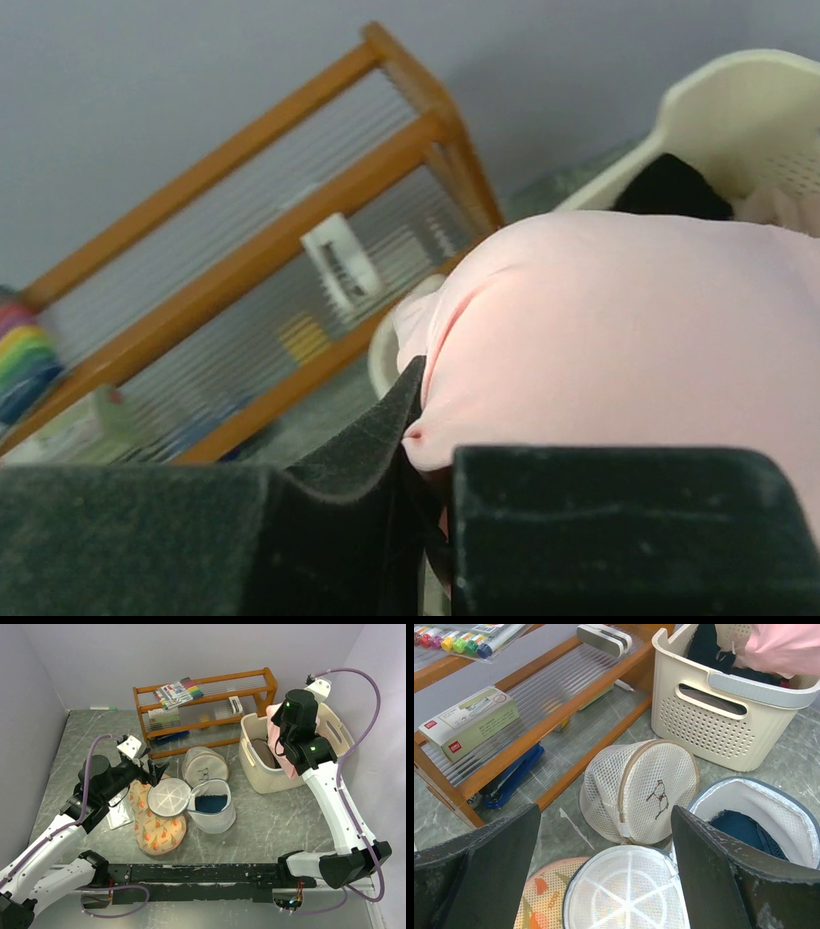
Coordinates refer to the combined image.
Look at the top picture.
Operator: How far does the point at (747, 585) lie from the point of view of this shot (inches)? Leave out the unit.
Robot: 1
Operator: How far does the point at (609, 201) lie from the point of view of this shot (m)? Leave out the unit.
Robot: 0.42
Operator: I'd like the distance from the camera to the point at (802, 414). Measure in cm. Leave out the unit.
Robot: 8
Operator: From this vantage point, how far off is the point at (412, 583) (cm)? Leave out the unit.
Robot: 10
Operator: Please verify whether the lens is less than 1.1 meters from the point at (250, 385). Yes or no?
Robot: Yes.
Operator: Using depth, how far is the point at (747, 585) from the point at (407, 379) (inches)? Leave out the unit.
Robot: 4
